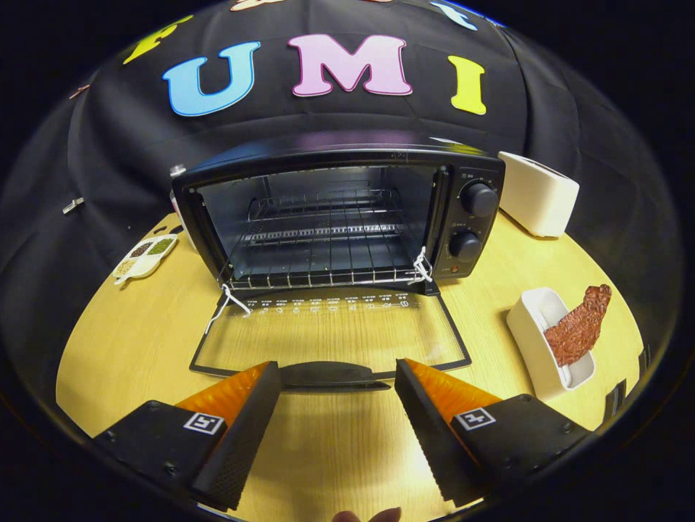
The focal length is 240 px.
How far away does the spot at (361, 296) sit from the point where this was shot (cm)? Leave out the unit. 28.5
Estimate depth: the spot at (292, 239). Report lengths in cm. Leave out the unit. 34.6
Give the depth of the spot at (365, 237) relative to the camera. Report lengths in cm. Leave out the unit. 34.6
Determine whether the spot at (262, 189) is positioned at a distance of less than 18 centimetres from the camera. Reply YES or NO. NO
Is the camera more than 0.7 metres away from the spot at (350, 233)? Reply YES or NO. NO
